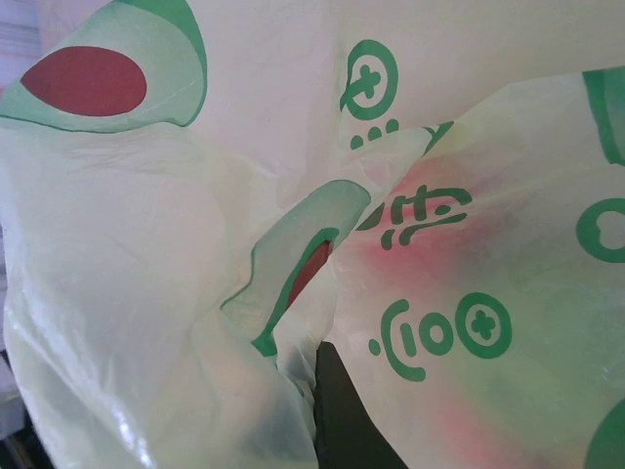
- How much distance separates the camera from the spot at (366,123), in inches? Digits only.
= 8.7
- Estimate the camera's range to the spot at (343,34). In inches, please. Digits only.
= 8.7
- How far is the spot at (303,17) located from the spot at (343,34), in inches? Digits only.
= 1.4
